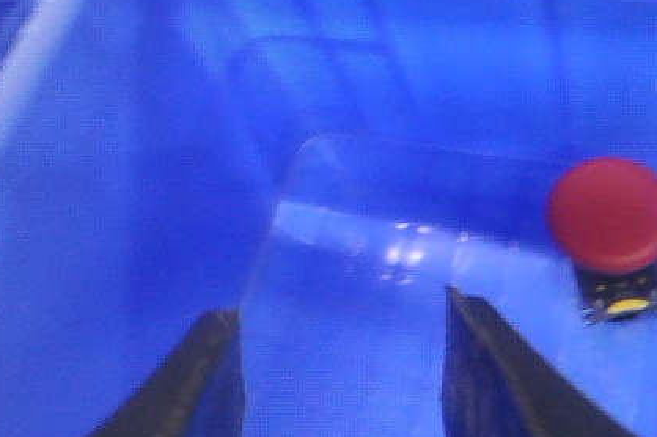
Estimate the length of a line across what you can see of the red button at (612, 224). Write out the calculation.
Real size ≈ 3.7 cm
Opposite edges: (612, 157), (612, 272)
Size in the image = 272 - 157 = 115 px
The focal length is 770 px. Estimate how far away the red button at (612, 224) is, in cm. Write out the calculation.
Depth = focal length · real size / size in the image = 770 · 3.7 / 115 = 24.8 cm
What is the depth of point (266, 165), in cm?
36.0
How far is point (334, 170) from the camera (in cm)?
36.9
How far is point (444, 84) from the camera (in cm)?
30.7
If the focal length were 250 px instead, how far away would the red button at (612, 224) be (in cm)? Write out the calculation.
Depth = focal length · real size / size in the image = 250 · 3.7 / 115 = 8.0 cm
